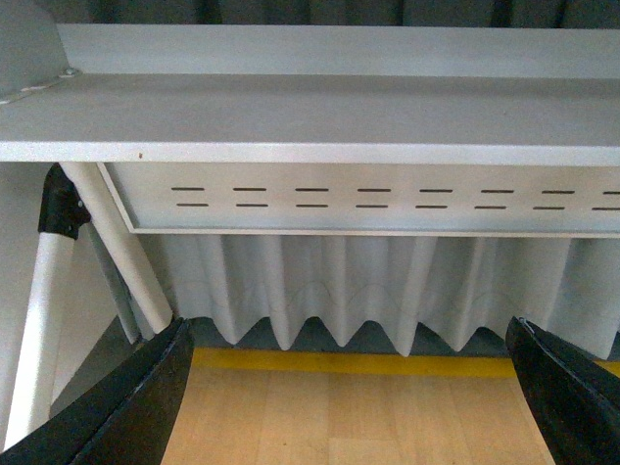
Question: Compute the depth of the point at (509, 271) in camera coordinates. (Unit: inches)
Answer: 28.3

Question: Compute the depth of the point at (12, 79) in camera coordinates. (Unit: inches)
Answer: 17.0

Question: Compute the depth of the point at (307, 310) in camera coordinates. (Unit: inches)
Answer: 31.1

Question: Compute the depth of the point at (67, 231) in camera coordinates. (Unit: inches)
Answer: 19.4

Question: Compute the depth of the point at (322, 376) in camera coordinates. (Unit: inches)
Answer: 30.1

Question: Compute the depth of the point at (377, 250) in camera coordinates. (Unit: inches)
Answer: 28.6

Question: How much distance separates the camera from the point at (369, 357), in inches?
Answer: 31.7

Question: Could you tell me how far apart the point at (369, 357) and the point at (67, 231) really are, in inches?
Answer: 23.4

